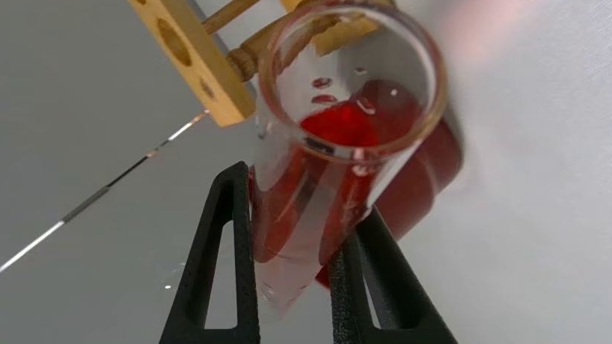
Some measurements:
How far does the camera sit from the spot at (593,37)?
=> 6.5 in
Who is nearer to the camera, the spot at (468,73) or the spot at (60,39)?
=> the spot at (468,73)
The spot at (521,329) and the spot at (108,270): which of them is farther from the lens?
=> the spot at (108,270)
